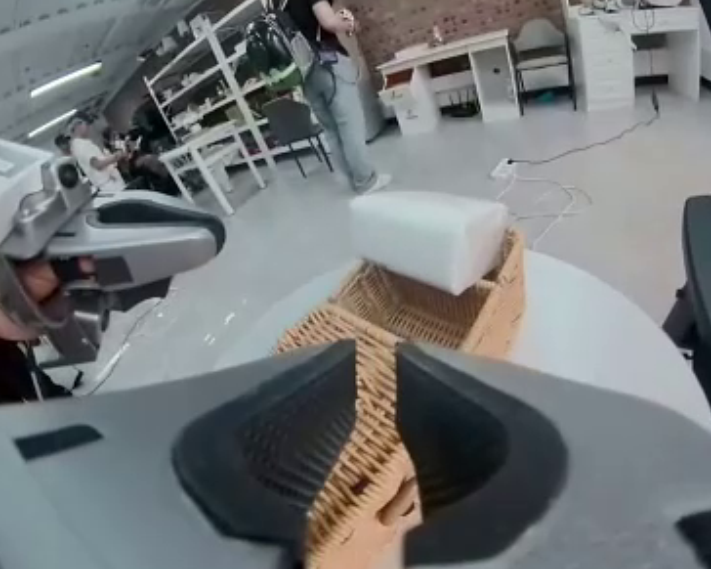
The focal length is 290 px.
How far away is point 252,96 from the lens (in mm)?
3227

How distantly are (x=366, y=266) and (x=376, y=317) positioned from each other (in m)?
0.059

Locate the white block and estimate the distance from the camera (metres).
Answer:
[430,233], 0.185 metres

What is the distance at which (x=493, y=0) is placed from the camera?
1696 millimetres

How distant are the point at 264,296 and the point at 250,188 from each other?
211.1 centimetres

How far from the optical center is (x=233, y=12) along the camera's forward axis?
85.19 inches

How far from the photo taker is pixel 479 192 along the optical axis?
61.49 inches

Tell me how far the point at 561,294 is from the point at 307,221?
1.983 meters

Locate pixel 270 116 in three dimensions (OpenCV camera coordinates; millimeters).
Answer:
(-783, -1437, 2252)

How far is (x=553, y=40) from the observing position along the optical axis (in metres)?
1.661

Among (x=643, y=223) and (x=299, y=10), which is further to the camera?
(x=299, y=10)

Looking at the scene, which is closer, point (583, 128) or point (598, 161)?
point (598, 161)

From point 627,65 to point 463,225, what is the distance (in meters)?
2.711

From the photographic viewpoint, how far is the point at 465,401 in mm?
74

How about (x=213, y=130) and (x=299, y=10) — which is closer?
(x=299, y=10)

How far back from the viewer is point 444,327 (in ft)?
0.928

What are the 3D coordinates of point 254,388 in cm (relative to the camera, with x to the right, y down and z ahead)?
(-2.6, 2.8, 7.7)

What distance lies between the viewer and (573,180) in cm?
129.1
